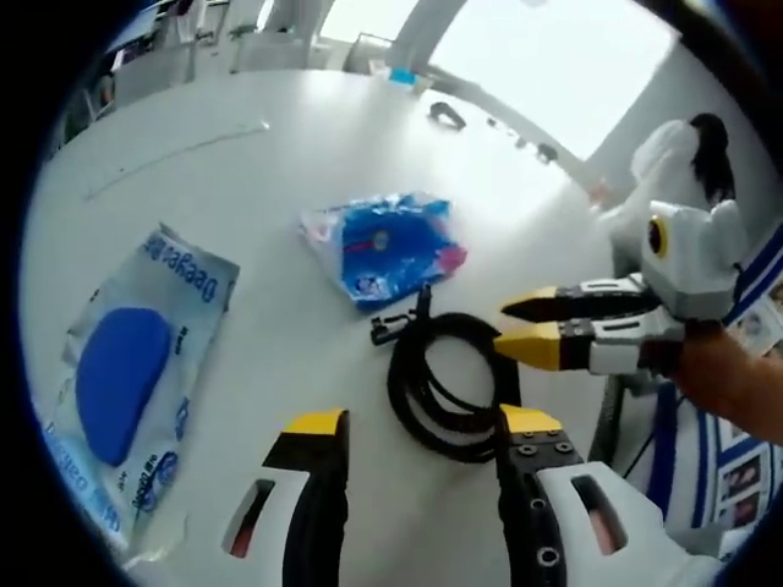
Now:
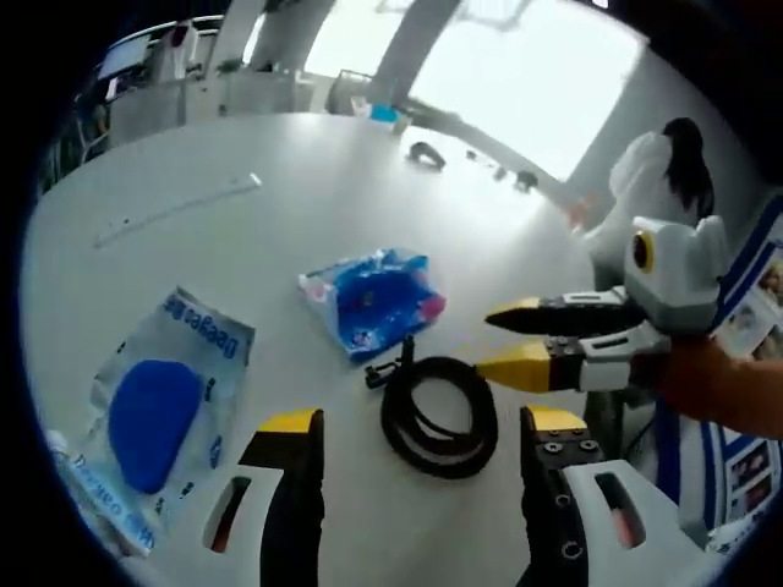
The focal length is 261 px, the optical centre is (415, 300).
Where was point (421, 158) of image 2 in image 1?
[441, 117]
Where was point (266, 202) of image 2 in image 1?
[272, 144]
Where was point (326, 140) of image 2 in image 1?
[340, 93]
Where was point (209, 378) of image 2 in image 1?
[181, 327]
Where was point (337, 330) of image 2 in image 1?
[340, 274]
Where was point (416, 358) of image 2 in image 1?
[432, 313]
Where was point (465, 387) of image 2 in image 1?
[484, 349]
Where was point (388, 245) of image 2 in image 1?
[404, 190]
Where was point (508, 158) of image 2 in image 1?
[528, 130]
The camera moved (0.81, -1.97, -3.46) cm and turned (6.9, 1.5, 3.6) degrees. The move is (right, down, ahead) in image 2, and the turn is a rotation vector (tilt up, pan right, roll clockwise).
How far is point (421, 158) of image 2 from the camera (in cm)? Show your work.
Same point in image 1: (441, 117)
Lens distortion: too large to triangulate
Estimated depth ≈ 75.1 cm
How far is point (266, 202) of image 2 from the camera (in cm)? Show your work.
Same point in image 1: (272, 144)
Lens distortion: too large to triangulate
Estimated depth ≈ 31.0 cm
